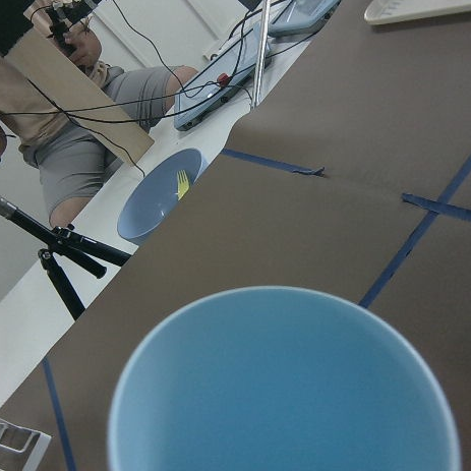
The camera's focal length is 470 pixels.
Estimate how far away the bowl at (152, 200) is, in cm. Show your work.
True span: about 19.6 cm
Edge pixels: (122, 237), (194, 148)
Span in pixels = sqrt((194 - 122)^2 + (237 - 148)^2) = 114 px
Depth = focal length * true span / span in pixels = 470 * 19.6 / 114 = 80.8 cm
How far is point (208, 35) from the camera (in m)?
2.65
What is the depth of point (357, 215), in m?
0.45
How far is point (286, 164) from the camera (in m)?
0.58
